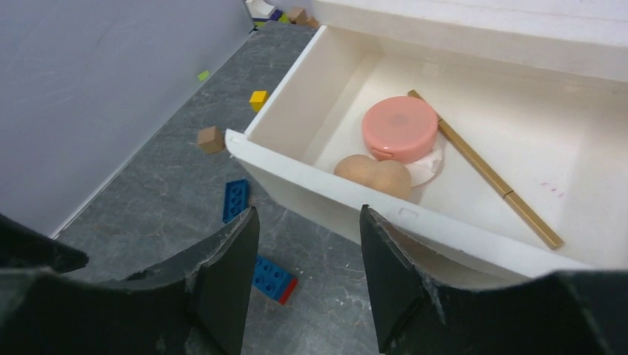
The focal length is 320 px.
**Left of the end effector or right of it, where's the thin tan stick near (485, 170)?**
Right.

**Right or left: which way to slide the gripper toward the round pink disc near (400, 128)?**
Right.

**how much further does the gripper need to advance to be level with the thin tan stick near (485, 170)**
58 millimeters.

